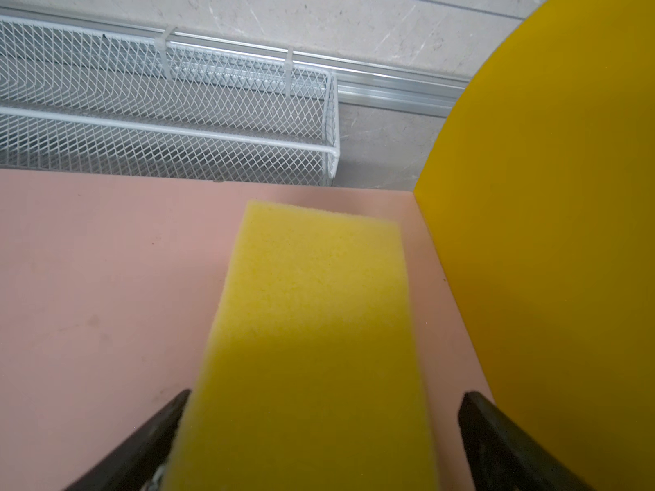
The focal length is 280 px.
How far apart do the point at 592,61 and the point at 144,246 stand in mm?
182

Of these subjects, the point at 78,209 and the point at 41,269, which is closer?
the point at 41,269

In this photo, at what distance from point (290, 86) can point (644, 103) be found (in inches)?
9.64

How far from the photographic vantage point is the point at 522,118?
0.340ft

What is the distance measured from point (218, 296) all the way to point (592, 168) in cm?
14.0

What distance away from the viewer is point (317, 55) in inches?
10.13

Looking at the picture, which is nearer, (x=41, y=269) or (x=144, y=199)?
(x=41, y=269)

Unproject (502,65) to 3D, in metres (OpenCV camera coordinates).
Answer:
(0.073, -0.071, 0.114)

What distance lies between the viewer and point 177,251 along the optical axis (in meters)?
0.135

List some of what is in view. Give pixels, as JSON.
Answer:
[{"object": "thick yellow sponge", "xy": [317, 318]}]

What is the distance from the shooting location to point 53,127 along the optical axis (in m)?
0.193

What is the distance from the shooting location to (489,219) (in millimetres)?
118

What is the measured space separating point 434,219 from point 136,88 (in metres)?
0.290

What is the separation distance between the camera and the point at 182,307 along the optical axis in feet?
0.389

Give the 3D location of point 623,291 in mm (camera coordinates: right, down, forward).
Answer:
(78, 11, 71)

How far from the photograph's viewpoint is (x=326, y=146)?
0.635 feet

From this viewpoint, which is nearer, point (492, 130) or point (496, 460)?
point (496, 460)

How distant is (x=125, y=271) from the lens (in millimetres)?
125
